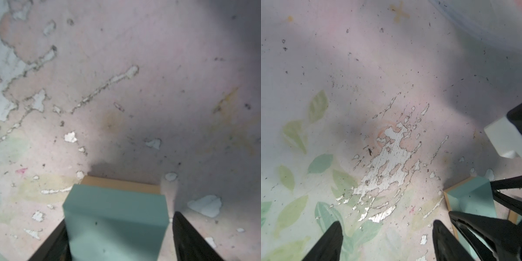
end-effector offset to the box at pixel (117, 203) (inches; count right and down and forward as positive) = (0, -1, 0)
